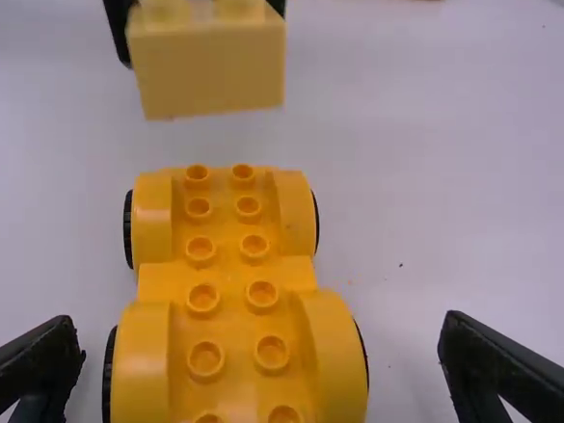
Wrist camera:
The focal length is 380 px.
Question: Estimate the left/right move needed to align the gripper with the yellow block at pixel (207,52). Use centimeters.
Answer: left: 1.1

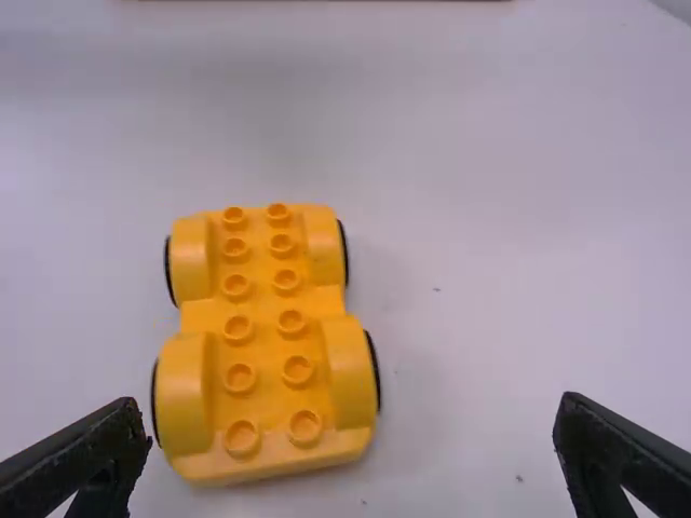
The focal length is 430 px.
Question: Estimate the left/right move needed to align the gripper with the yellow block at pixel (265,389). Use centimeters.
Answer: left: 2.3

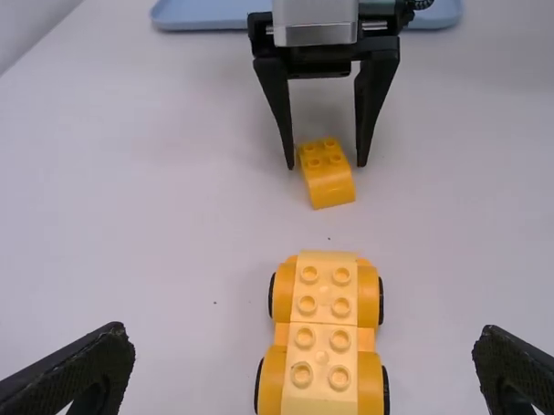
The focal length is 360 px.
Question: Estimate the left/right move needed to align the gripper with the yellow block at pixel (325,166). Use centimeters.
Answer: right: 1.8

